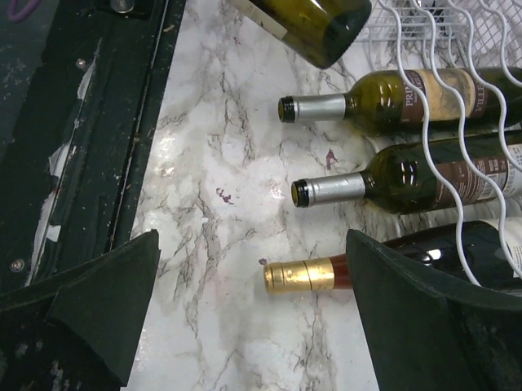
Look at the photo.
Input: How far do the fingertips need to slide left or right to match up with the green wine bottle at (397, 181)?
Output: Close to 138mm right.
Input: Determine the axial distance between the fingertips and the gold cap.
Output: The gold cap is 53mm ahead.
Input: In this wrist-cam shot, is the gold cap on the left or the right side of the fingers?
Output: right
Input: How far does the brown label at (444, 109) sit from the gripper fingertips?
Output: Around 298mm to the brown label at (444, 109).
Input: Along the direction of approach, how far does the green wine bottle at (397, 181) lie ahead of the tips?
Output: I'd say 132mm.
